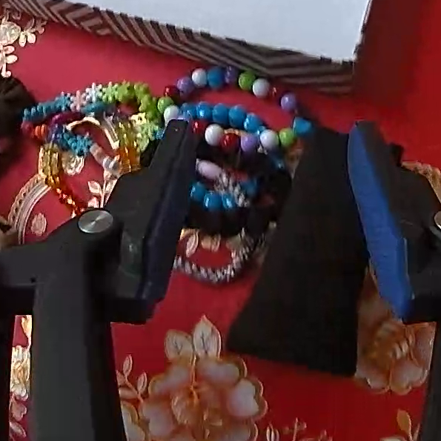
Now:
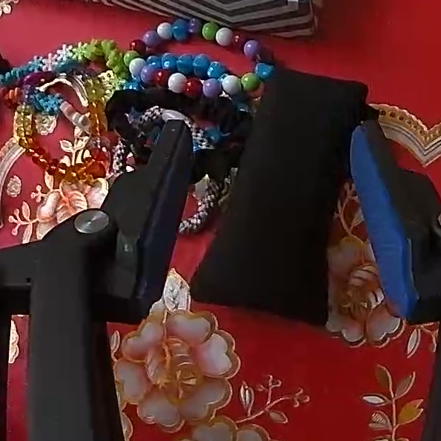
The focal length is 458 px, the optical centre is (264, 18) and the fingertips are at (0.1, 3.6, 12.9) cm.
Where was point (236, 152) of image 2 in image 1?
[273, 209]
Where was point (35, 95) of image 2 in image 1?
[63, 135]
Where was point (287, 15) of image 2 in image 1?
[328, 72]
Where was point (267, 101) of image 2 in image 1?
[303, 157]
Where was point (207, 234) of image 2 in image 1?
[239, 286]
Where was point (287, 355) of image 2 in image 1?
[313, 401]
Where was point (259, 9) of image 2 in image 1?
[301, 65]
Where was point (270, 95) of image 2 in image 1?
[307, 151]
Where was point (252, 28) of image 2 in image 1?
[290, 81]
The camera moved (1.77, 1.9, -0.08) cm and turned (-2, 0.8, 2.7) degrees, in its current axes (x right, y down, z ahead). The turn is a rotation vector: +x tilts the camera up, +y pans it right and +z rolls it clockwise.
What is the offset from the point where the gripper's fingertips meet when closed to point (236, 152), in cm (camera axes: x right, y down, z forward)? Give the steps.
Same point in image 1: (273, 209)
Lens distortion: large, but it has little effect on this depth
Corrected for the turn = (273, 209) rotated by (2, -0.8, -2.7) degrees = (275, 190)
Shift in x = 275 - 236 = 39 px
Pixels from centre = 275 - 264 = 11 px
Depth = (focal length * move right - pixels from centre * move ahead) / shift = (458 * 1.77 - 11 * (-0.08)) / 39 = (810.66 - (-0.88)) / 39 = 811.54 / 39 = 20.8 cm
Right of the camera ≈ -1.3 cm
Down from the camera ≈ 6.3 cm
From the fingertips = (right, down, depth) - fingertips = (-1.3, 6.3, 20.8) - (0.1, 3.6, 12.9) = (-1.4, 2.7, 7.9) cm
Between the fingers? no
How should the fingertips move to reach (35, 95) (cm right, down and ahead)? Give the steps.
Same point in image 1: (63, 135)
Lens distortion: too large to triangulate
Estimated depth ≈ 23.9 cm
Right of the camera ≈ -13.2 cm
Down from the camera ≈ 4.5 cm
From the fingertips = (right, down, depth) - fingertips = (-13.2, 4.5, 23.9) - (0.1, 3.6, 12.9) = (-13.3, 0.9, 11.0) cm
Between the fingers? no
